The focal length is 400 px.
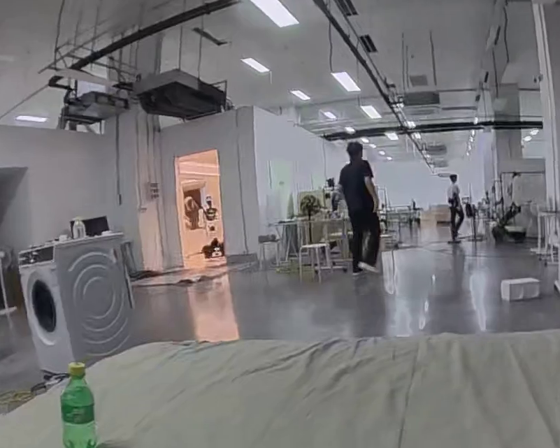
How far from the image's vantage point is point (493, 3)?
5.766 metres

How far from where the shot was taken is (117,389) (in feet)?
2.823

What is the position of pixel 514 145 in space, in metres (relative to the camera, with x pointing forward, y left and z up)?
(6.448, -4.204, 1.641)

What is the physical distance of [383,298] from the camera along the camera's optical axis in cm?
371.0

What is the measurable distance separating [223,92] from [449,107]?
449.6 centimetres

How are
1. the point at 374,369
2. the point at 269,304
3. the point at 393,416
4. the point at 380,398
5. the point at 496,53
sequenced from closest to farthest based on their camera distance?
the point at 393,416
the point at 380,398
the point at 374,369
the point at 269,304
the point at 496,53

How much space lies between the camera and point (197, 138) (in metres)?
7.915

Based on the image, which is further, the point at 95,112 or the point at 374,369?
the point at 95,112

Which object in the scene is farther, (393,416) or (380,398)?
(380,398)

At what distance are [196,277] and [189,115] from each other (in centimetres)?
329.0

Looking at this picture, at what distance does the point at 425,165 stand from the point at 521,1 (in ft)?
11.869

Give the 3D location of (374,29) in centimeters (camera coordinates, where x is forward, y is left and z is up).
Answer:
(714.4, -154.1, 383.9)

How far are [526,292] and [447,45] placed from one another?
19.950 ft

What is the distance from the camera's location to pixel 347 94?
820.0 centimetres

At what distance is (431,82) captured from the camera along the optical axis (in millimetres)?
7620

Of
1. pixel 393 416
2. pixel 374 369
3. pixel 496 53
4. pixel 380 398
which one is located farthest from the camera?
pixel 496 53

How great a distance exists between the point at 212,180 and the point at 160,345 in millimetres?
6881

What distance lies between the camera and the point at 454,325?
248.9cm

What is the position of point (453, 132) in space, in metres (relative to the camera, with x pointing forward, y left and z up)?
(7.076, -3.192, 1.865)

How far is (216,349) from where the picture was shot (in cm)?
107.3

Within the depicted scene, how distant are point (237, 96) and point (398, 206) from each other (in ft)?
13.064

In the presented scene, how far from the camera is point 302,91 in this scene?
27.619 ft

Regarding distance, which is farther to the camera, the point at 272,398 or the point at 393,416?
the point at 272,398
